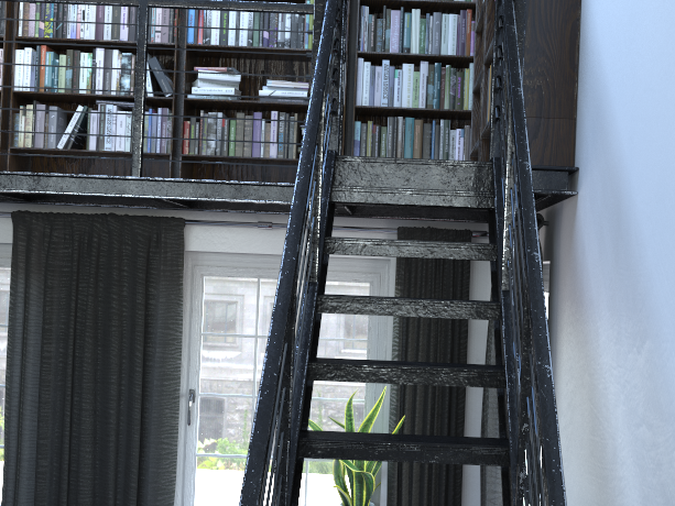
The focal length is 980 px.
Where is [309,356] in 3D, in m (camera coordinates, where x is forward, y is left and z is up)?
(2.82, 0.08, -0.30)

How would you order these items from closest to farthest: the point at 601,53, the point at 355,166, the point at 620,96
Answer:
the point at 620,96 < the point at 601,53 < the point at 355,166

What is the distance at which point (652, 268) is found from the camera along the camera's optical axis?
2.24 metres

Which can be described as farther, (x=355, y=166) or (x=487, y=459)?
(x=355, y=166)

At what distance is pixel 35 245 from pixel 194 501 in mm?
1668

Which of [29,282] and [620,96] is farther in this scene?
[29,282]

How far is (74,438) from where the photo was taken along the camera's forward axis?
5.42 metres

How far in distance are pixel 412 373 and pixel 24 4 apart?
11.9 feet

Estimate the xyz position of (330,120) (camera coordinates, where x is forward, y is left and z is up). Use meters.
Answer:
(3.28, 0.02, 0.44)

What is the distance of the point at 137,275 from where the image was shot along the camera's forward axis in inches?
211

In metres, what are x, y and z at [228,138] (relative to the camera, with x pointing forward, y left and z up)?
(5.20, 0.57, 0.61)

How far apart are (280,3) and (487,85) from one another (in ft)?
3.78

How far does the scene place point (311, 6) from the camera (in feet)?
14.8

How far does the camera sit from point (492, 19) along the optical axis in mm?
3928

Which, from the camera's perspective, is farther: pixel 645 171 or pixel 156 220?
pixel 156 220

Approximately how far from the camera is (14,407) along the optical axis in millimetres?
5438

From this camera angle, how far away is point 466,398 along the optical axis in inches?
211

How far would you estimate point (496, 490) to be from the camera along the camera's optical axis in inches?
186

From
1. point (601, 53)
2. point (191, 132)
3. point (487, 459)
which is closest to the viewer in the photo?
point (487, 459)

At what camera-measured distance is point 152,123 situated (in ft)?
17.2

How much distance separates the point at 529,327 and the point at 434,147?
300cm

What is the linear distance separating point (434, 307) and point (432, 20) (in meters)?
2.72

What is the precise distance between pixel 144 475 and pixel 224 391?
2.05 ft
